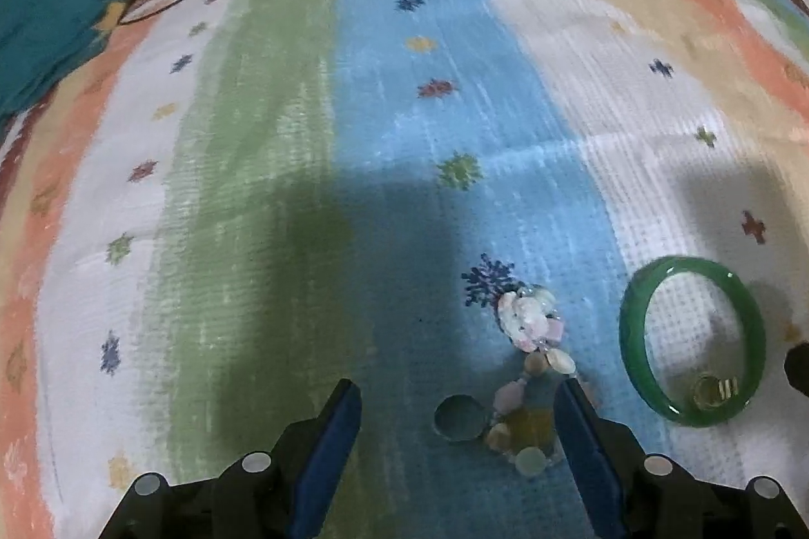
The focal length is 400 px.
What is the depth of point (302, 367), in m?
0.144
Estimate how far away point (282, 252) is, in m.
0.162
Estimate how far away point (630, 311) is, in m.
0.149
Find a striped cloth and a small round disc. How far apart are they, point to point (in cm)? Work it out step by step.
Striped cloth: pixel (579, 58), depth ≈ 20.6 cm
Small round disc: pixel (460, 418), depth ≈ 13.7 cm
Difference in the image plane ≈ 20.2 cm
Depth difference = 20.6 - 13.7 = 6.9 cm
Total distance = sqrt(difference in the image plane^2 + depth difference^2) = sqrt(20.2^2 + 6.9^2) = 21.3 cm
